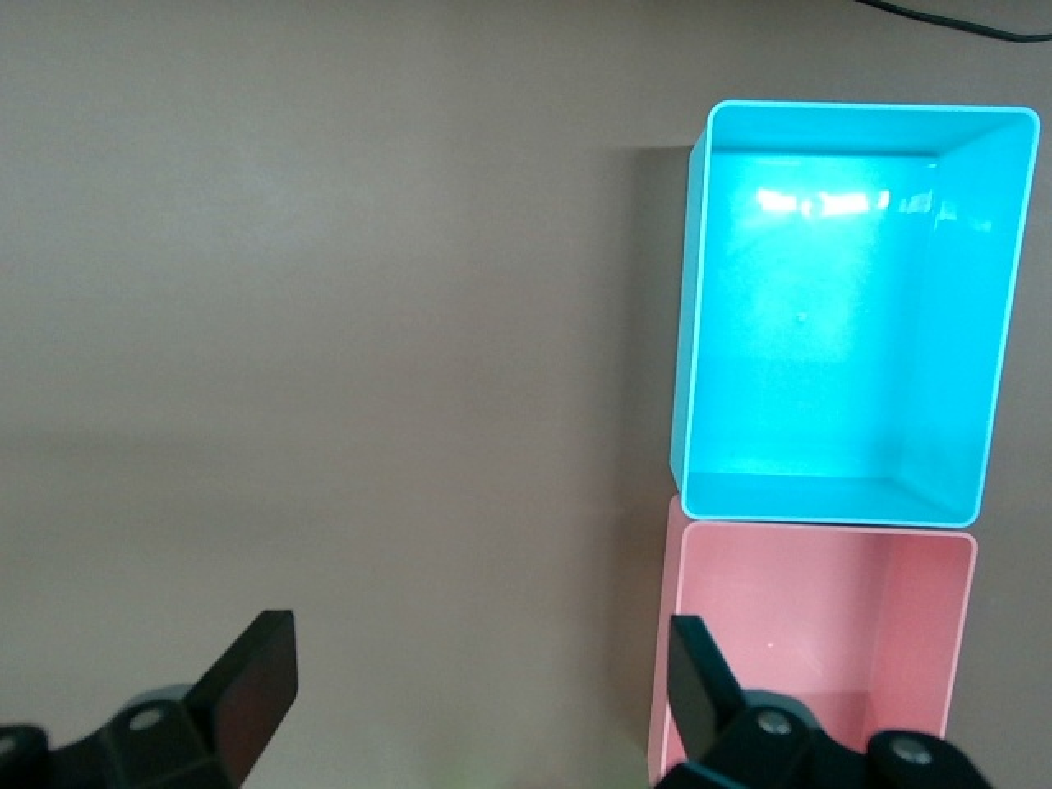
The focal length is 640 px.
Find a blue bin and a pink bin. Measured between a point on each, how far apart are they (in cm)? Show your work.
Blue bin: pixel (852, 245), depth ≈ 57.4 cm
Pink bin: pixel (839, 617), depth ≈ 63.0 cm
Gap in the image plane ≈ 35.8 cm
Depth gap = 63.0 - 57.4 = 5.6 cm
Straight-line distance = sqrt(gap in the image plane^2 + depth gap^2) = sqrt(35.8^2 + 5.6^2) = 36.2 cm
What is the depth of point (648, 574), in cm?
62.9
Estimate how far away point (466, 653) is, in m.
0.647
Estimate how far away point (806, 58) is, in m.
0.548
